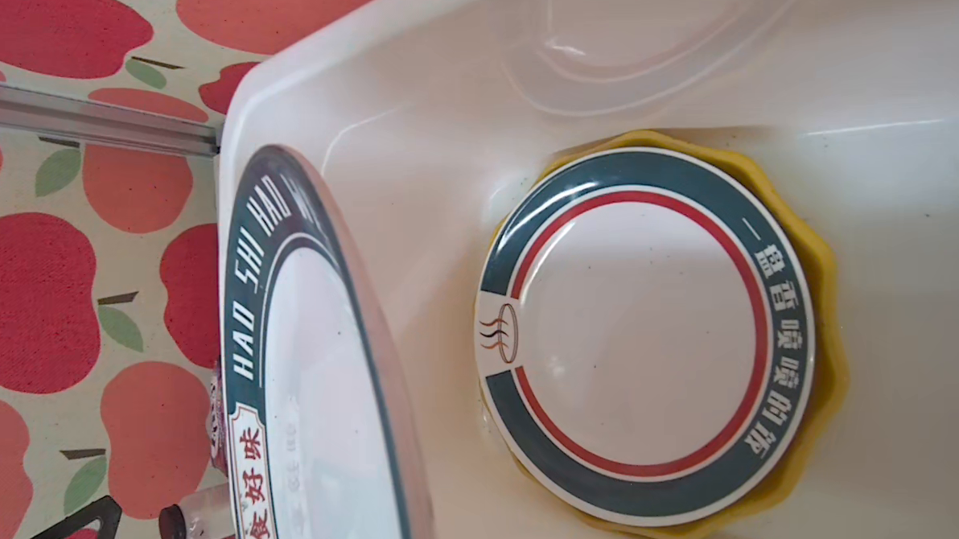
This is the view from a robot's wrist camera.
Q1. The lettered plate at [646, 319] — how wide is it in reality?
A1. About 17.2 cm.

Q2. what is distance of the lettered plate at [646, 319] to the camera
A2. The lettered plate at [646, 319] sits about 27.4 cm away.

